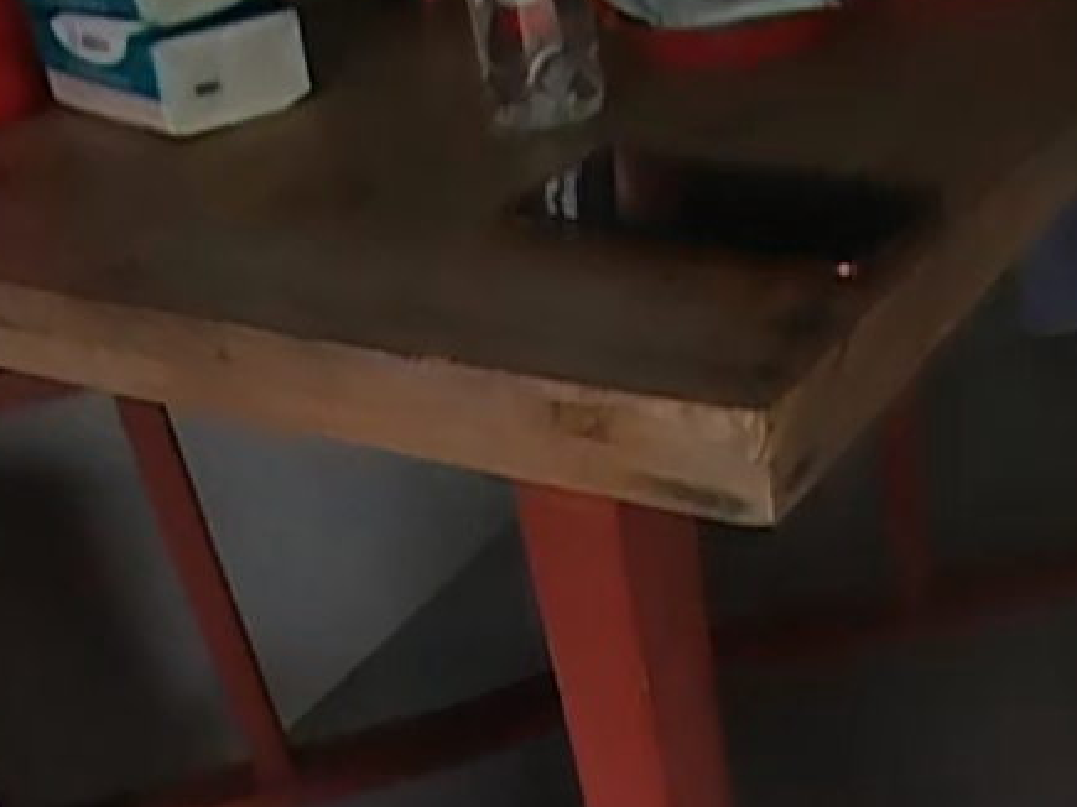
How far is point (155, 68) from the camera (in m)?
0.763
